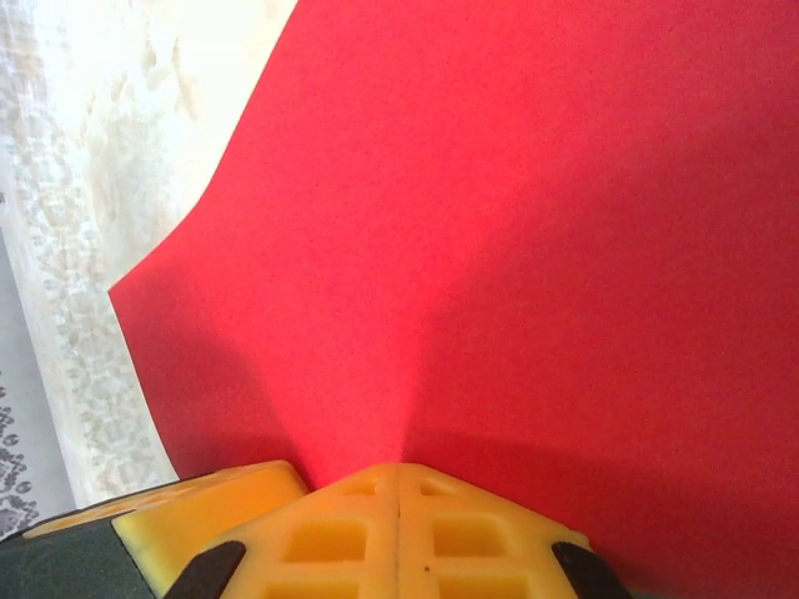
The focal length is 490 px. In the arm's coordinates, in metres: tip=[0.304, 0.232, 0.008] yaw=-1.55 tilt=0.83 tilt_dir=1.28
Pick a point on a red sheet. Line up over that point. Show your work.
Red sheet: at (487, 248)
Going straight down, the gripper lands at: (409, 486)
Error right in the picture ≈ 0.018 m
Error up in the picture ≈ 0.047 m
Picture right, in the arm's axes = (cos(yaw), sin(yaw)) = (cos(-1.55), sin(-1.55)) = (0.021, -1.000)
Picture up, in the arm's axes = (-sin(yaw), cos(yaw)) = (1.000, 0.021)
Move = error right * picture right + error up * picture up = 0.018 * (0.021, -1.000) + 0.047 * (1.000, 0.021) = (0.047, -0.017) m
Goal = tip + move = (0.304, 0.232) + (0.047, -0.017) = (0.351, 0.215) m
Length of the move = sqrt(0.047^2 + (-0.017)^2) = 0.050 m
Lined up before moving (within 0.02 m)? 0.050 >= 0.02, so no
